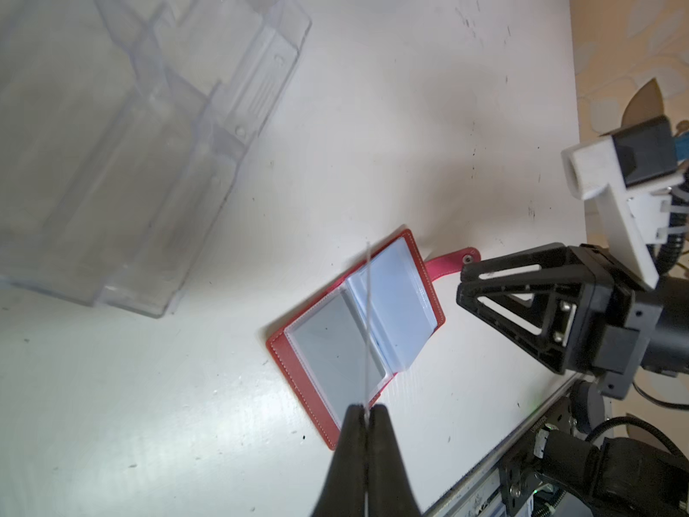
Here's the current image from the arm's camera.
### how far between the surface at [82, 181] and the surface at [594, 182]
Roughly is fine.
approximately 30 cm

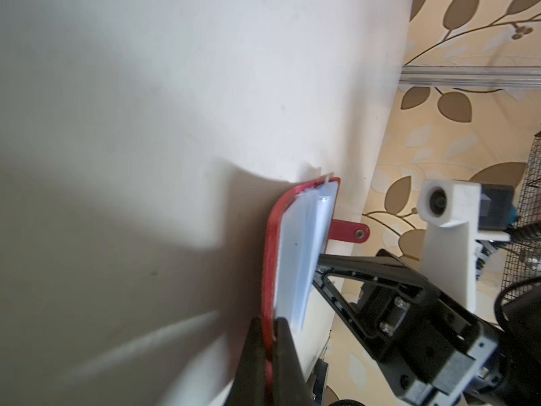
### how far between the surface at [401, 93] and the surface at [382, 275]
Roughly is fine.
approximately 70 cm

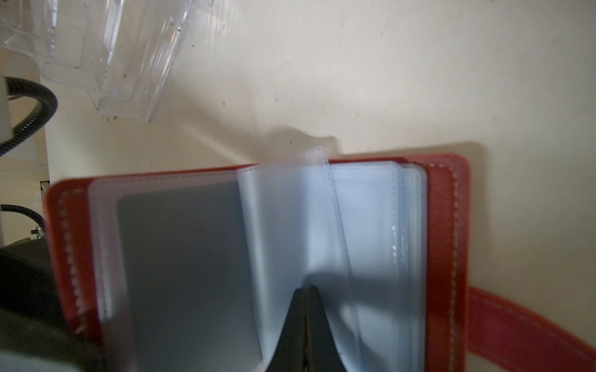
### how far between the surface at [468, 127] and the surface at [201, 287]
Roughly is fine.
approximately 10 cm

